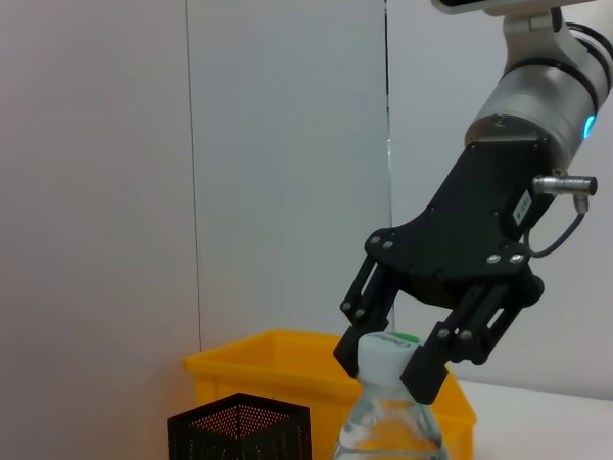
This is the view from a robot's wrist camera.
1. So how far is the surface at [40, 269] from the surface at [263, 254]? Tell me briefly.
Approximately 27.2 cm.
2. Estimate the camera's range to the surface at [101, 186]. Tell me briefly.
Around 50.8 cm.
3. Tell me which of the surface at [40, 269] and the surface at [263, 254] is more distant from the lens. Answer in a sentence.
The surface at [263, 254] is more distant.
4. distance camera the surface at [503, 408]
Answer in a sentence.
That's 76.3 cm.
5. Find the depth of the surface at [490, 258]. Answer in a sentence.
That's 27.3 cm.
6. The surface at [142, 317] is less than 20 cm from camera, true? Yes or no?
No
7. Guess how far the surface at [424, 144] is from the lens. Answer in a sentence.
That's 91.4 cm.
8. What is the true 3D distance from the surface at [101, 186] to the surface at [490, 258]? Tell me briefly.
Best guess: 34.5 cm.
